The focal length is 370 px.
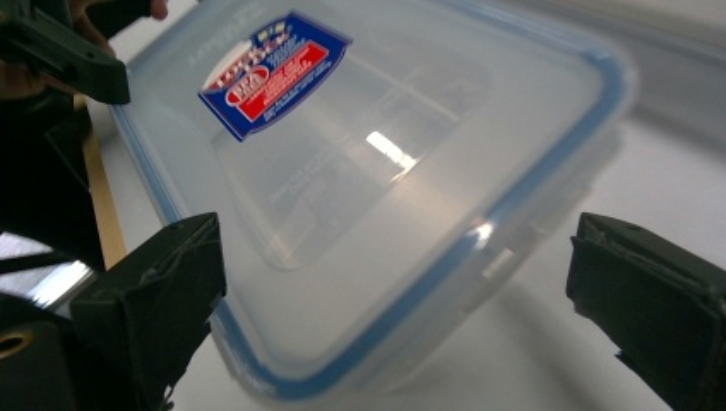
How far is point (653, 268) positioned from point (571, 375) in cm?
7.1

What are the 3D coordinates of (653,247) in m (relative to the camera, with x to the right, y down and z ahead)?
(0.057, 0.008, 0.072)

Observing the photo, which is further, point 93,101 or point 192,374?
point 93,101

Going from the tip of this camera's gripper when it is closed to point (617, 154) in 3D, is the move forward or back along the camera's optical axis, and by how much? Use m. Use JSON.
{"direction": "forward", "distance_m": 0.037}

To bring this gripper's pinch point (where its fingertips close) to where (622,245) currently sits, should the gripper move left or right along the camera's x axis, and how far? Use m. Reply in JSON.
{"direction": "right", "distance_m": 0.045}

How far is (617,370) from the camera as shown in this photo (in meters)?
0.118

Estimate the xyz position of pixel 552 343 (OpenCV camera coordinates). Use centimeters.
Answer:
(6.5, 4.8, 12.8)

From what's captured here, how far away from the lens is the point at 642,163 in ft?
0.475

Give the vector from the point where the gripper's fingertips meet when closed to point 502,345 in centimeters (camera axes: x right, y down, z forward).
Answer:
(4.1, 4.4, 2.1)

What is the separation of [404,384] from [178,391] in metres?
0.108

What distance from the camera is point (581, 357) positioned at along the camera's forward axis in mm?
123

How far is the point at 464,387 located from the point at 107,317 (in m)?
0.116

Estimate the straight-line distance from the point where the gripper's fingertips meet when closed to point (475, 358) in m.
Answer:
0.062

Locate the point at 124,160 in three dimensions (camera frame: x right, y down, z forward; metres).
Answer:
(-0.175, -0.033, 0.272)

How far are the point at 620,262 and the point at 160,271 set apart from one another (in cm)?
8.9

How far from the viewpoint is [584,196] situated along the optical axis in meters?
0.138

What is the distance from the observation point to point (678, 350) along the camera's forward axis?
0.207 ft

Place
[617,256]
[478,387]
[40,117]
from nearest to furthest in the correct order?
[617,256], [478,387], [40,117]

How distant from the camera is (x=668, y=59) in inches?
6.35

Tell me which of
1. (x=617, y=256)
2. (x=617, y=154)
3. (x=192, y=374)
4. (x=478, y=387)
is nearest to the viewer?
(x=617, y=256)

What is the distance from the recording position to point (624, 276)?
74 mm

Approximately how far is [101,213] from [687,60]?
1.103ft

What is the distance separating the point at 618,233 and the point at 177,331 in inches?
3.56

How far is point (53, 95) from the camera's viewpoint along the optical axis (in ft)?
1.028

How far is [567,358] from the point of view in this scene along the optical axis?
4.88 inches

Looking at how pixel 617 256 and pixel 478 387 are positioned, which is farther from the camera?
pixel 478 387

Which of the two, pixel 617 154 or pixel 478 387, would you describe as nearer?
pixel 478 387
